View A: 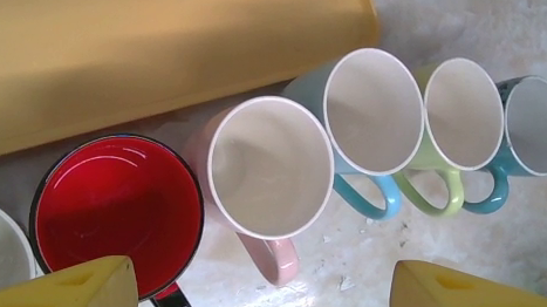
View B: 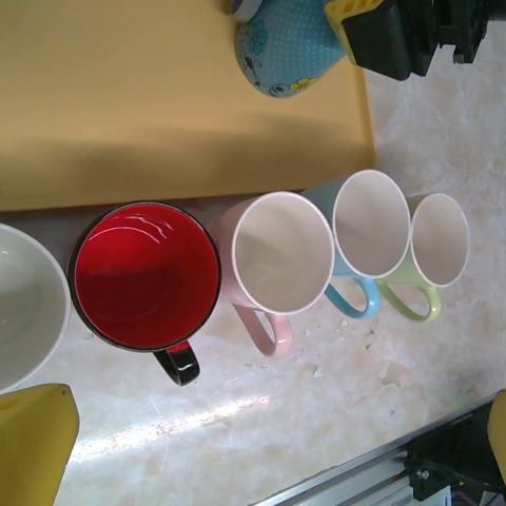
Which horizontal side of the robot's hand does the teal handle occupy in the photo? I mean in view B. right
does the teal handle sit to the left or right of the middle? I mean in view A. right
